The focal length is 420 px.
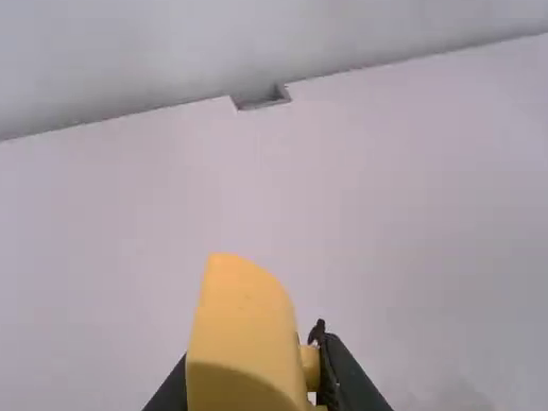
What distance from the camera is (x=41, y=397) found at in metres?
0.28

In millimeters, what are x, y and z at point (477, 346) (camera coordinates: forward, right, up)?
(330, 162, -112)

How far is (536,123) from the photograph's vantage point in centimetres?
50.0

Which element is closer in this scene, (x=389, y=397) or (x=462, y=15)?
(x=389, y=397)

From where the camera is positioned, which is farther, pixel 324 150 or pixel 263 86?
pixel 263 86

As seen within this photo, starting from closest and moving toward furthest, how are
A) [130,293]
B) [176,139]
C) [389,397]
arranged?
[389,397] < [130,293] < [176,139]

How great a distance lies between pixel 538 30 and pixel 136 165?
633mm

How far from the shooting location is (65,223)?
13.97 inches

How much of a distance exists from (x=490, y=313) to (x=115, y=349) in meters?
0.30

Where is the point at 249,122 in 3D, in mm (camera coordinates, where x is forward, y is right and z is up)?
(451, -27, 90)

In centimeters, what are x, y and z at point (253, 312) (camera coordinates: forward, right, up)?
(7.3, -0.4, -1.9)

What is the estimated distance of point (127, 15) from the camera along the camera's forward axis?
0.38 metres

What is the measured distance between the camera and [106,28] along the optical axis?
382 millimetres

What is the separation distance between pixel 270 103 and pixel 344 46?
0.13m

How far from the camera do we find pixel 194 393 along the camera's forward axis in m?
0.06

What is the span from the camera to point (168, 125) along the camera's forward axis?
437 mm

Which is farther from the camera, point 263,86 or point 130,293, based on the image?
point 263,86

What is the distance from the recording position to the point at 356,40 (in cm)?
51.3

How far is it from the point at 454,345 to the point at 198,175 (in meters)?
0.27

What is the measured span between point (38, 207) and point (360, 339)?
0.30 meters

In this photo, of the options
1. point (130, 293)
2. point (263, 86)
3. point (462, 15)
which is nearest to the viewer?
point (130, 293)

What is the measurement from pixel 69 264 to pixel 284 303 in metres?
0.30

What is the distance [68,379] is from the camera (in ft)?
0.93
